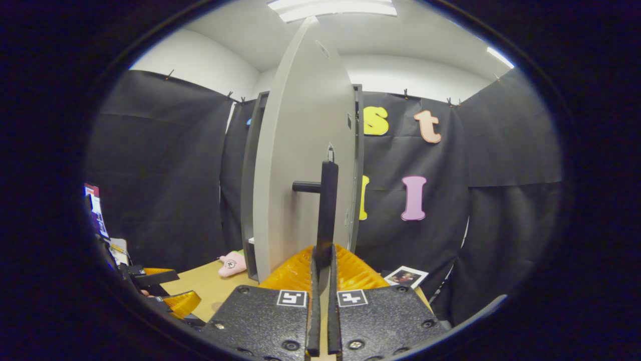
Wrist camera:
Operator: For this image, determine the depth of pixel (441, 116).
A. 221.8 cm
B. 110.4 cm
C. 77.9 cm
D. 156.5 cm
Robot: C. 77.9 cm
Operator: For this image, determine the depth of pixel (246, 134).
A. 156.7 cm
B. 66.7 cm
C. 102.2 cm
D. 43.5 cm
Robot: C. 102.2 cm
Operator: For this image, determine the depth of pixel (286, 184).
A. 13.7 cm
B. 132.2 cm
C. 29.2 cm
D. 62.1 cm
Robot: A. 13.7 cm
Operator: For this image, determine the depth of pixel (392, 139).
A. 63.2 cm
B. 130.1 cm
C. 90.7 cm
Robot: C. 90.7 cm
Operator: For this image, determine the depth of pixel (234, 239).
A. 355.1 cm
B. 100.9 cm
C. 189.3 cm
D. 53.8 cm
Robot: B. 100.9 cm
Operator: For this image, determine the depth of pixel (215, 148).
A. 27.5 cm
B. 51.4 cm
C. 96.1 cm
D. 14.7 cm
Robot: C. 96.1 cm
